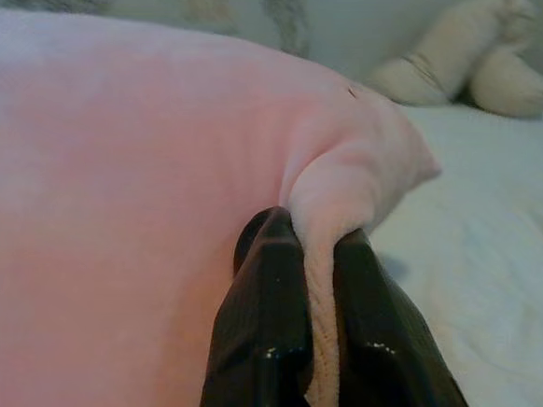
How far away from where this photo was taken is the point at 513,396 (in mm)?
278

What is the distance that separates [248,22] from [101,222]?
921 millimetres

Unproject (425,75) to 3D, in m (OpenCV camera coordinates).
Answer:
(0.426, -0.354, 1.035)

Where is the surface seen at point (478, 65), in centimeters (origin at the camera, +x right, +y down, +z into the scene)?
(55.8, -37.2, 101.2)

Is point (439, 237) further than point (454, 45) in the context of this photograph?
No

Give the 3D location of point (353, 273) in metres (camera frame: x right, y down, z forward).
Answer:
(0.014, 0.012, 0.064)

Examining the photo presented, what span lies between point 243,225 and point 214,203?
11 mm

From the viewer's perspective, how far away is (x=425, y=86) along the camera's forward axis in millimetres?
1033

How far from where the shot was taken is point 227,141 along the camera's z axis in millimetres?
121

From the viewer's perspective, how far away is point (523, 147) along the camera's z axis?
2.644ft

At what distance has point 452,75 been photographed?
102.6cm

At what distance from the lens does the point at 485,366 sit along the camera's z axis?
297 millimetres

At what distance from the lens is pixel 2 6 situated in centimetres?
40.2

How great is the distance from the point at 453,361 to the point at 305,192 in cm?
28.1

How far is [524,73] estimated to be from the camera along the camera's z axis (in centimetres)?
97.3

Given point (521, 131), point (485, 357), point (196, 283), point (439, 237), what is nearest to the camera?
point (196, 283)

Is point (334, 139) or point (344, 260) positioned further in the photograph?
point (334, 139)

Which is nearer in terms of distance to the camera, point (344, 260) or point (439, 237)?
point (344, 260)

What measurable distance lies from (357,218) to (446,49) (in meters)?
1.122

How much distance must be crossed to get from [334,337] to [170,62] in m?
0.111

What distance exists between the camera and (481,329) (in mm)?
331

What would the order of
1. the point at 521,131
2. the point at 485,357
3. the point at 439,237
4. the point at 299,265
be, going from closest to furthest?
the point at 299,265 < the point at 485,357 < the point at 439,237 < the point at 521,131
